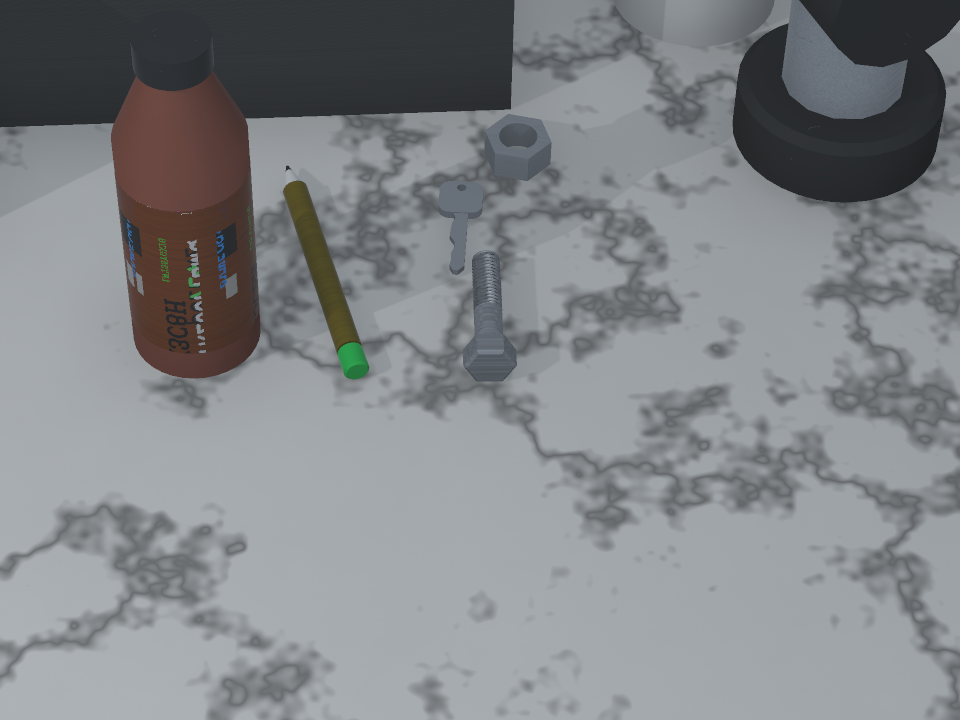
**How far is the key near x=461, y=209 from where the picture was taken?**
46in

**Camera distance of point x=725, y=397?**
43in

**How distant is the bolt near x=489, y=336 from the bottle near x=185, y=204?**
6in

